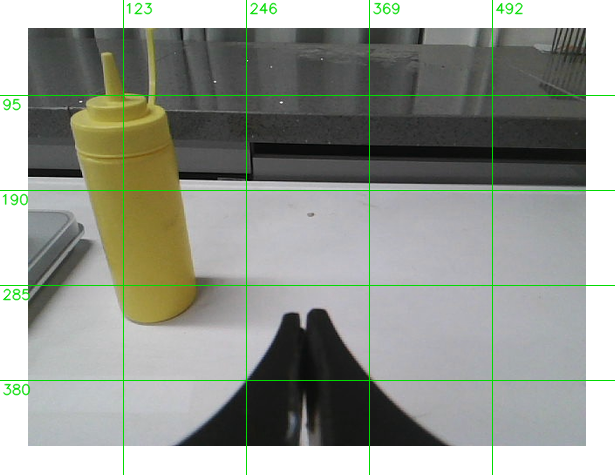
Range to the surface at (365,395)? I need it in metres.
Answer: 0.075 metres
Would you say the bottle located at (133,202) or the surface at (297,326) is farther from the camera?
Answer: The bottle located at (133,202)
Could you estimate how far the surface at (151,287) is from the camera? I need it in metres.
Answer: 0.331 metres
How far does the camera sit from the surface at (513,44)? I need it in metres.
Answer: 1.060 metres
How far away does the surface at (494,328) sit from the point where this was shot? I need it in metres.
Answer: 0.347 metres
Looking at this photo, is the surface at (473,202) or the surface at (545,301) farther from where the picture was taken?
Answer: The surface at (473,202)
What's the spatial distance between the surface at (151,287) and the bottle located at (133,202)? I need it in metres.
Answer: 0.074 metres
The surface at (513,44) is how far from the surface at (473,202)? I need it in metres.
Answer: 0.734 metres
